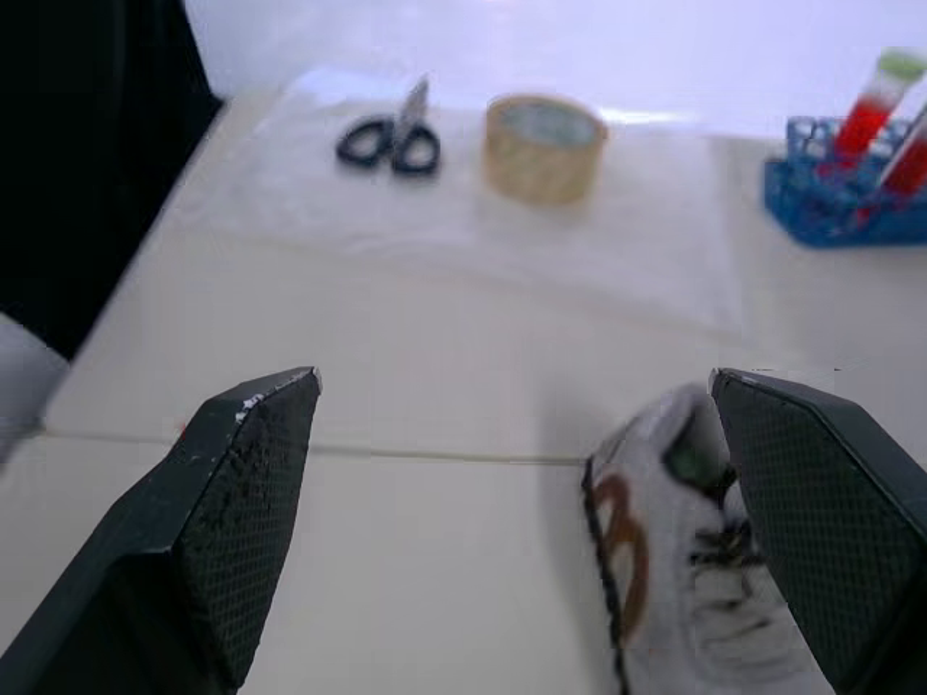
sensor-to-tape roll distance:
0.403 metres.
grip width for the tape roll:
0.086 metres.
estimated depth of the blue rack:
0.419 metres.
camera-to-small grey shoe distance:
0.201 metres.
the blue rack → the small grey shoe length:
0.349 metres.
